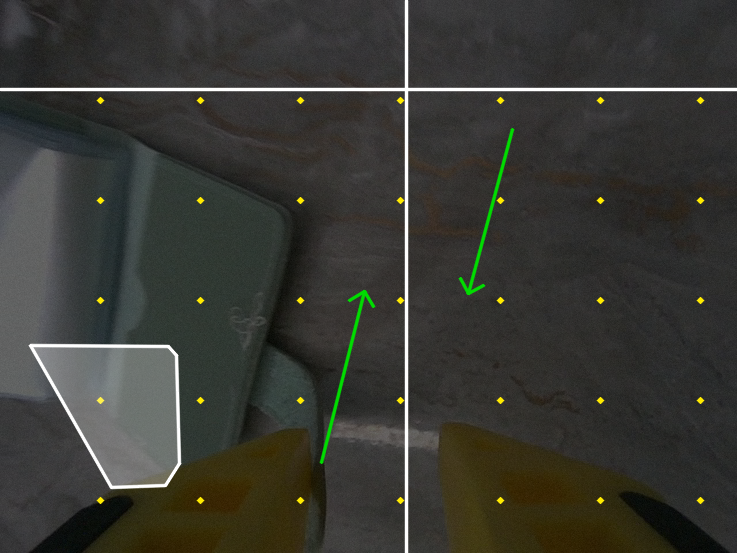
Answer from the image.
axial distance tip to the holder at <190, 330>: 5.4 cm
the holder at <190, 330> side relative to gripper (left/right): Left
